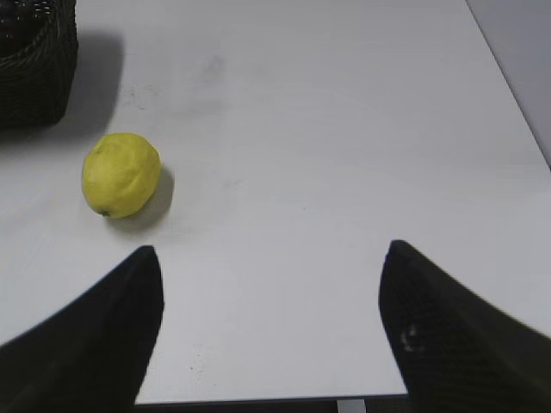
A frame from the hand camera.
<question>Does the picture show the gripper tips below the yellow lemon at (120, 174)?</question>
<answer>yes</answer>
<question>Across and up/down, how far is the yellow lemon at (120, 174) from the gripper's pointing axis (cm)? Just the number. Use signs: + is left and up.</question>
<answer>[12.8, -6.6]</answer>
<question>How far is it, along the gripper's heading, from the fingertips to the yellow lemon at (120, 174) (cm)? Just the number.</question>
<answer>24.5</answer>
